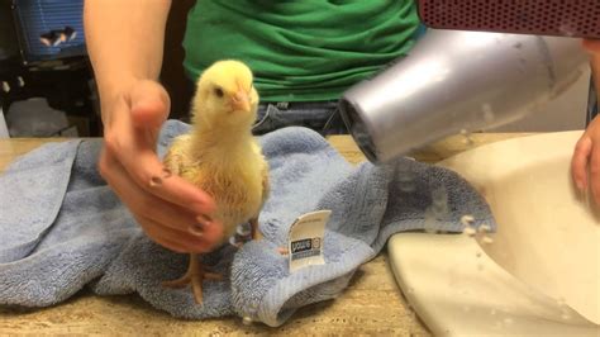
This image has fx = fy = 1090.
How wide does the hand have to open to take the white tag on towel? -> Approximately 26mm
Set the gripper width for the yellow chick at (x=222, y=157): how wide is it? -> Approximately 70mm
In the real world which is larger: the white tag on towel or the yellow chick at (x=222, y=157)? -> The yellow chick
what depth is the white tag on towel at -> Approximately 819mm
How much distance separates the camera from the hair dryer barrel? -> Approximately 739mm
